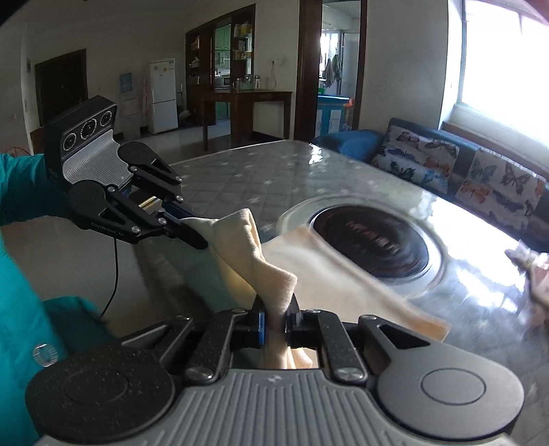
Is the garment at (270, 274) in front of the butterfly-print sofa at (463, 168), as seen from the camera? yes
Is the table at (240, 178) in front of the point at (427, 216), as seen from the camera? no
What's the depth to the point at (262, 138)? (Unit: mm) 3318mm
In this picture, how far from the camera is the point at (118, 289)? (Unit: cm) 31.8cm
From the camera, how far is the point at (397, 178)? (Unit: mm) 694mm
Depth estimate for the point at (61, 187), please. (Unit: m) 0.184m
